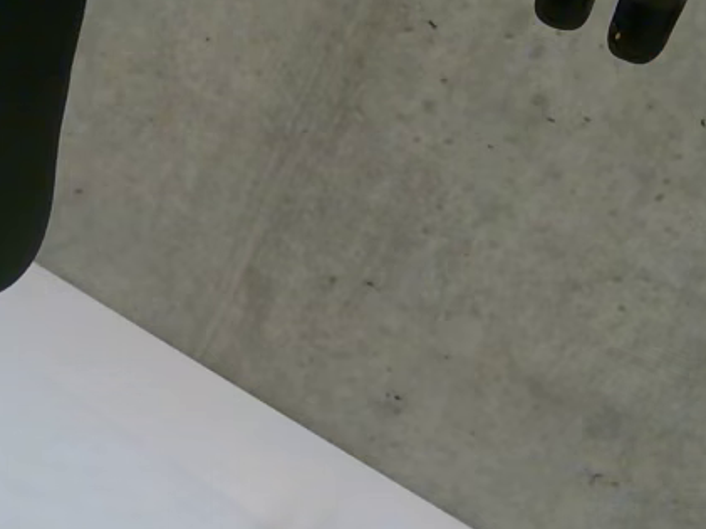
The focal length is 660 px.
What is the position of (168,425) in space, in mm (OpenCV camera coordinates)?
(-165, 144, 608)

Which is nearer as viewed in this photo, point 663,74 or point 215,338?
point 663,74

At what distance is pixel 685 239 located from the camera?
1.942 feet

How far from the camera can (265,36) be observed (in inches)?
26.26

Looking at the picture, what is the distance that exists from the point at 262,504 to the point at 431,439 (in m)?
0.189

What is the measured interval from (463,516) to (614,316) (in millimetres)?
248

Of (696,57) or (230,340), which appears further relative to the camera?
(230,340)

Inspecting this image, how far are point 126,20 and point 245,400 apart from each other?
1.405ft

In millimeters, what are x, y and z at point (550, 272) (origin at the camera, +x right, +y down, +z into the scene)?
(187, 7, 626)

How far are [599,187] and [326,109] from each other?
27.5cm

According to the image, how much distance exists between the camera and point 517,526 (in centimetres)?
66.4

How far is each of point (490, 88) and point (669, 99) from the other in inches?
6.32

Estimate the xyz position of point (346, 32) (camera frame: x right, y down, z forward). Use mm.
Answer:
(-7, -232, 646)

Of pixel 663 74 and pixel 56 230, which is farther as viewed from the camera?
pixel 56 230

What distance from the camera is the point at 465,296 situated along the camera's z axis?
2.129ft

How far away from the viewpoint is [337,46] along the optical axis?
64.9cm

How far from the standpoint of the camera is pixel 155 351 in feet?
2.326

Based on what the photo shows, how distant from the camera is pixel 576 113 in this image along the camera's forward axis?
60.1 cm

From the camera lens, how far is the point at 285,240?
2.260ft

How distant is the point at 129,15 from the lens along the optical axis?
70.3 centimetres

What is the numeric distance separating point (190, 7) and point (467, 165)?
33.8 centimetres
